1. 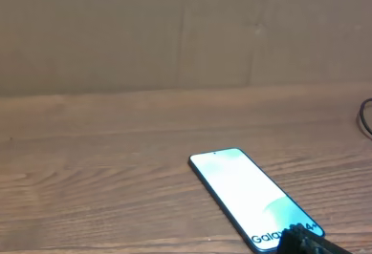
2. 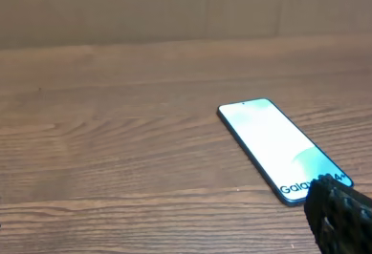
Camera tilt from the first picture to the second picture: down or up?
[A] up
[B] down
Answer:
[B]
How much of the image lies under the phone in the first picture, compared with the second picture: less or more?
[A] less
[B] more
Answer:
[A]
